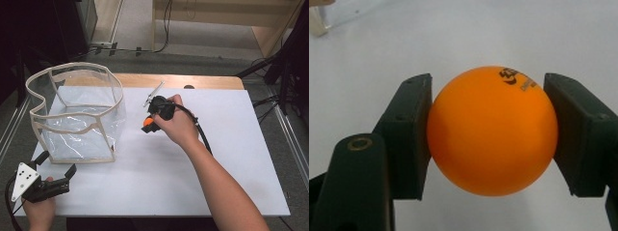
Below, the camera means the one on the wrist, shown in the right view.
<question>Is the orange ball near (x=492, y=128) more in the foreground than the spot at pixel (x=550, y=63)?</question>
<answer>yes</answer>
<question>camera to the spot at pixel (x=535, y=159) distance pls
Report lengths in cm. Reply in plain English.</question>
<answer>The range from the camera to the spot at pixel (x=535, y=159) is 8.3 cm.</answer>
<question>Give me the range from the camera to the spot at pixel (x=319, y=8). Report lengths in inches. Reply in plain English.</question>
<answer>The z-distance from the camera to the spot at pixel (x=319, y=8) is 7.8 in.</answer>
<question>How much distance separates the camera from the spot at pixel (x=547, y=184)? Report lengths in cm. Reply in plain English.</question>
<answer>The distance between the lens and the spot at pixel (x=547, y=184) is 17.0 cm.</answer>
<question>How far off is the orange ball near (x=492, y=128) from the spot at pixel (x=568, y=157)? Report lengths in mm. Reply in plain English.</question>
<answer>Measured in 3D, the distance from the spot at pixel (x=568, y=157) to the orange ball near (x=492, y=128) is 26 mm.</answer>
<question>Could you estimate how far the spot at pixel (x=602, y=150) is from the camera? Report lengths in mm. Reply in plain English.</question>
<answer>The spot at pixel (x=602, y=150) appears at a camera distance of 77 mm.</answer>
